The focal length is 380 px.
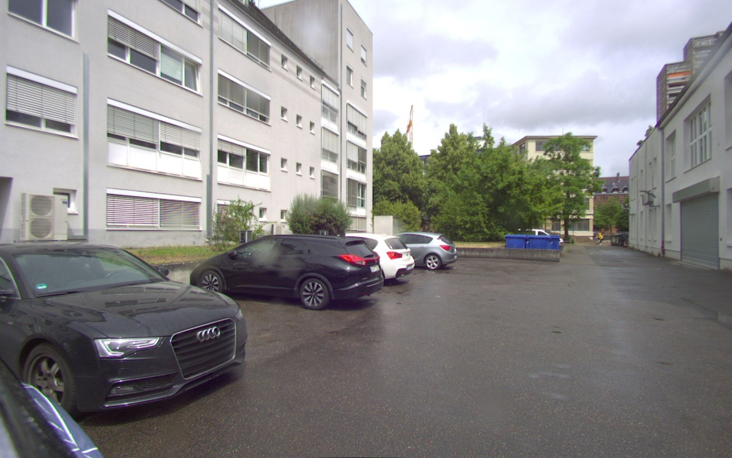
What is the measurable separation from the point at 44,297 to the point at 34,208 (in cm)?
774

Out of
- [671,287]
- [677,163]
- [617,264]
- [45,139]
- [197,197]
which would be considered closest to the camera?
[671,287]

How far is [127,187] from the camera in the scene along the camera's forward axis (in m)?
14.0

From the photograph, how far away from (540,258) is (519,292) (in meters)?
9.62

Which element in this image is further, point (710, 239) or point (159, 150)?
point (710, 239)

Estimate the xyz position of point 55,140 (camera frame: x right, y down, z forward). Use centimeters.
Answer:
(-947, -262, 1180)

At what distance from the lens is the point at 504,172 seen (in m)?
28.2

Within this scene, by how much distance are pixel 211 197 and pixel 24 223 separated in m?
7.54

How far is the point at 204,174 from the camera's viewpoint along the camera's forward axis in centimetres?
1743

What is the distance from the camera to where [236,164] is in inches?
932

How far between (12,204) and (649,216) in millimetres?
37036

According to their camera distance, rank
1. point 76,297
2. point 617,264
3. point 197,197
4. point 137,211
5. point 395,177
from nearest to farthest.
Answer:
point 76,297 → point 137,211 → point 197,197 → point 617,264 → point 395,177

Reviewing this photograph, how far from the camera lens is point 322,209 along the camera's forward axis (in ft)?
60.6

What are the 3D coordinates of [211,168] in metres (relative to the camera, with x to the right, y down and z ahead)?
(-6.93, -2.66, 17.65)

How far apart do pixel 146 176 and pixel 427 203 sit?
33722mm

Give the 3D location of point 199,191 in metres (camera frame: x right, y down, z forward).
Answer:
(-7.22, -1.57, 17.15)

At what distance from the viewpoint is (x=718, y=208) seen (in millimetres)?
15953

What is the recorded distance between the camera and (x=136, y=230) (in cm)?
1448

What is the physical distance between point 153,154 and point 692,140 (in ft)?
86.9

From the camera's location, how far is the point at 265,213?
2168 centimetres

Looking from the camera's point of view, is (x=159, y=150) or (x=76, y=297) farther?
(x=159, y=150)

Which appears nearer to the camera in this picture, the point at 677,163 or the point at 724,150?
the point at 724,150

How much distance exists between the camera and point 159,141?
15.3 m
